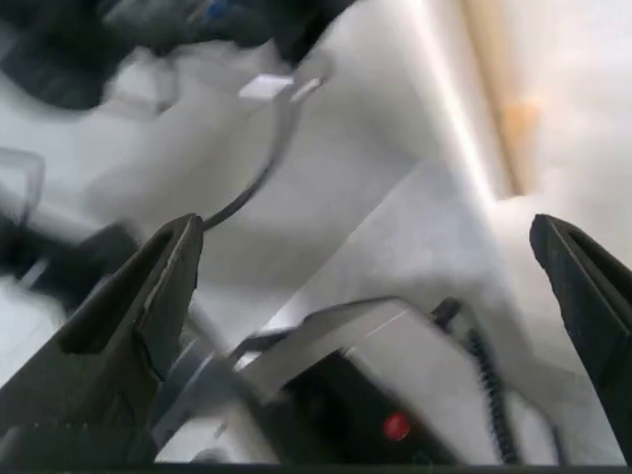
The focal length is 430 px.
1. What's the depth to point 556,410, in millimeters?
roughly 657mm
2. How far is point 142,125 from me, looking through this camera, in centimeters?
roughly 65.8cm
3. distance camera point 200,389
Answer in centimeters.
roughly 42.2cm
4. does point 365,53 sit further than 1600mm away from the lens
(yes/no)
no
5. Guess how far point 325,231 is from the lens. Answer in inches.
roughly 37.7in
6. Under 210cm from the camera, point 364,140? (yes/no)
yes
